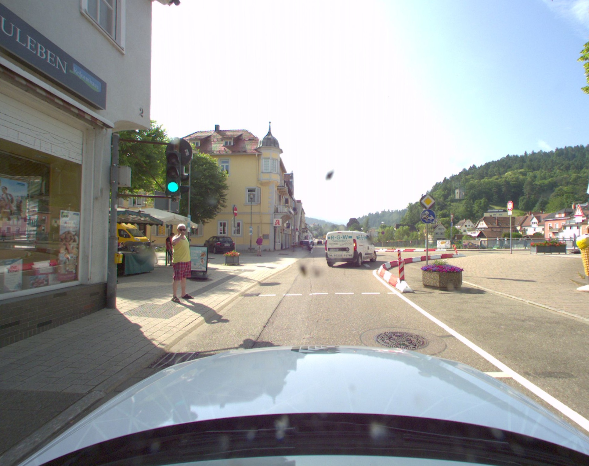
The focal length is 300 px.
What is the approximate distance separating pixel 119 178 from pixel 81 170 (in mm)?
642

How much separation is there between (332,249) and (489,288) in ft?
25.1

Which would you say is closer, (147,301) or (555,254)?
(147,301)

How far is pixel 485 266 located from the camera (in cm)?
1253

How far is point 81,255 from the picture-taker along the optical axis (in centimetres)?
572

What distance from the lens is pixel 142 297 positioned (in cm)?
703

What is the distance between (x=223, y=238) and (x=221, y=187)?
4555 millimetres

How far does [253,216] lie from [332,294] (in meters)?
25.4

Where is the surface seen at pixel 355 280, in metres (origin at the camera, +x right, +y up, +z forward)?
(2.18, -1.63, 10.33)

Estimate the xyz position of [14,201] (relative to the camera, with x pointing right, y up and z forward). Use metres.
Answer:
(-4.31, 0.48, 4.84)

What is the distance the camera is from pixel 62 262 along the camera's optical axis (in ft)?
17.7

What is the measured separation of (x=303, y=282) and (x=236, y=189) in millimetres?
24376

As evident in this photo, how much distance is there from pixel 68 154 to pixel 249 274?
778 cm

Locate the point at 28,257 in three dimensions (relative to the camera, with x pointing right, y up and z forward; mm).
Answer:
(-4502, -401, 5316)

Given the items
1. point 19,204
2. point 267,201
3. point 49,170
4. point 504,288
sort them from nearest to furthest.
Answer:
point 19,204
point 49,170
point 504,288
point 267,201

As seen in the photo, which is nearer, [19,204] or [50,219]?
[19,204]

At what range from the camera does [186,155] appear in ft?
20.9

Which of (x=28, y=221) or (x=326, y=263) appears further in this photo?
(x=326, y=263)

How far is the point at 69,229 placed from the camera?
5.49 meters

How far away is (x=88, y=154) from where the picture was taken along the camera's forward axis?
5823 millimetres

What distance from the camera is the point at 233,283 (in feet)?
32.7

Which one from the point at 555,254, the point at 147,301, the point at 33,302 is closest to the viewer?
the point at 33,302

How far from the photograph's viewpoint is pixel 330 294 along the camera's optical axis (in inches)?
304
